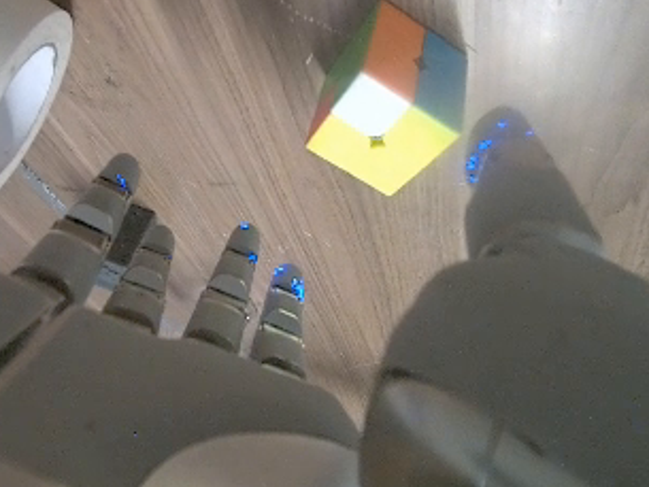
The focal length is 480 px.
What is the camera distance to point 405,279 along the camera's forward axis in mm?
376

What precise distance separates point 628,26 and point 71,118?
31.4cm

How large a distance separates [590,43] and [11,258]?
587 mm

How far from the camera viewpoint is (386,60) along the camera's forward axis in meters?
0.194

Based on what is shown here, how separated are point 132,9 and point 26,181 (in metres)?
0.232

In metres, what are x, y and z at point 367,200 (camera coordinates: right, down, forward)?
(0.025, -0.026, 0.317)

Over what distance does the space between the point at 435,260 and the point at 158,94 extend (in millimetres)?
214

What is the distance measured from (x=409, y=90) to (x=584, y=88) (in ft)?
0.292

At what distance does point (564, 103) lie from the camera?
0.238 m

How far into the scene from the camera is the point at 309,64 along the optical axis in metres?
0.244

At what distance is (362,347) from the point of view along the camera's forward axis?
1.595 feet

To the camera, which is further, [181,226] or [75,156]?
[181,226]

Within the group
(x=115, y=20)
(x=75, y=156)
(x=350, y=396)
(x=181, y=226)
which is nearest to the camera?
(x=115, y=20)

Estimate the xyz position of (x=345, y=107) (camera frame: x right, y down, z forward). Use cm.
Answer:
(0.7, -5.2, 19.9)

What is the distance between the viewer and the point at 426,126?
0.199m

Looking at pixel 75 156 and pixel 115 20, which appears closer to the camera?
pixel 115 20

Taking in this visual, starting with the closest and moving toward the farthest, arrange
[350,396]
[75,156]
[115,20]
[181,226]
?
[115,20] < [75,156] < [181,226] < [350,396]

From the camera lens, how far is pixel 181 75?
0.864 feet

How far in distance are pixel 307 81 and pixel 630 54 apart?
0.138 meters

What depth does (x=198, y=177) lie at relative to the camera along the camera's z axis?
333 millimetres

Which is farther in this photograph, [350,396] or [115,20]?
[350,396]

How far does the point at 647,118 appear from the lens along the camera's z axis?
237mm

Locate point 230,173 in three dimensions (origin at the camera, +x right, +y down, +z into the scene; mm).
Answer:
(-67, -45, 322)
